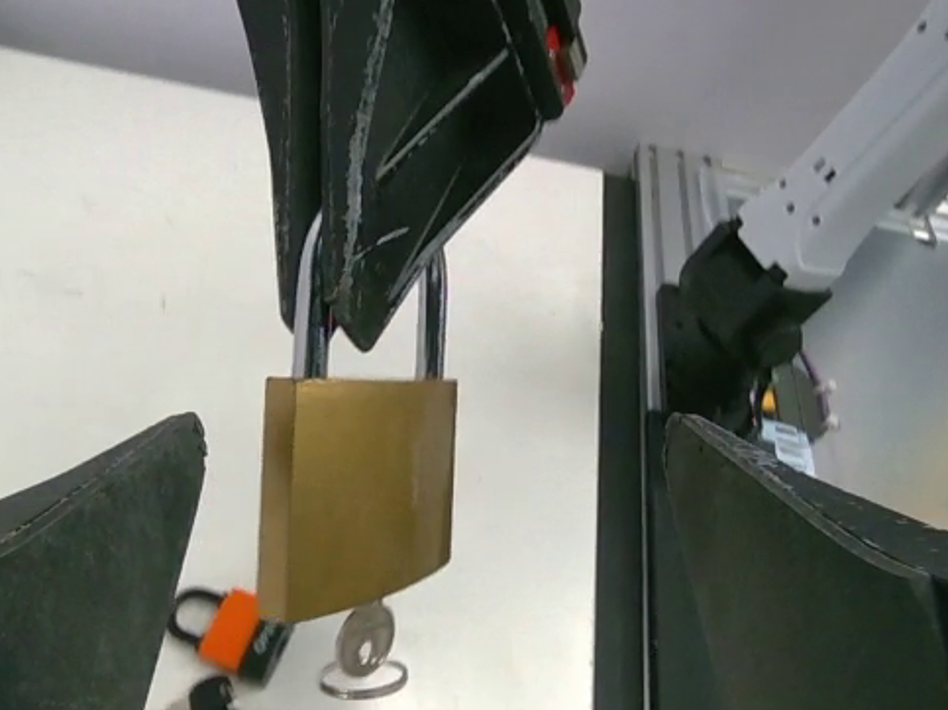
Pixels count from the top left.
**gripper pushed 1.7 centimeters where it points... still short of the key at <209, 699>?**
Yes

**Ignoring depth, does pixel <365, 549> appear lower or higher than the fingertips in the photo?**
Lower

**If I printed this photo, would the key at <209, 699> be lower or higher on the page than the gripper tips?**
Lower

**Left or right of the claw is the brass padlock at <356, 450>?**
Left

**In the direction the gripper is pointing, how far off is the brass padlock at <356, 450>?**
Approximately 0.7 centimeters

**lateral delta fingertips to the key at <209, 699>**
Left: 12.6 centimeters

